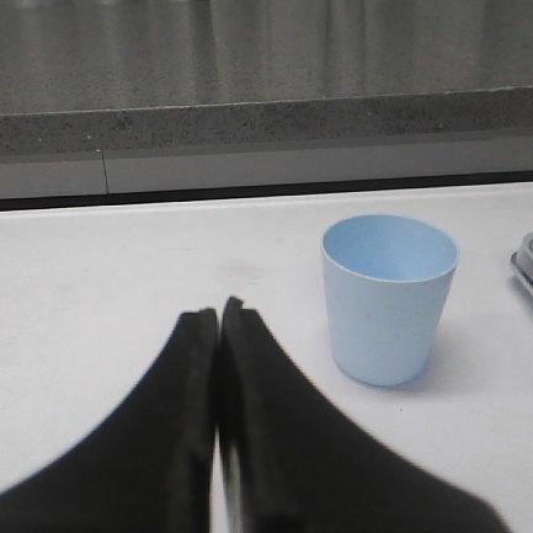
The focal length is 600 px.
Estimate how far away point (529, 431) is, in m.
0.326
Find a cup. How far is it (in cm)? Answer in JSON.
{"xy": [389, 298], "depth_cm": 32.5}
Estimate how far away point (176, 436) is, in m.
0.075
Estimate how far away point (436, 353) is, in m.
0.385
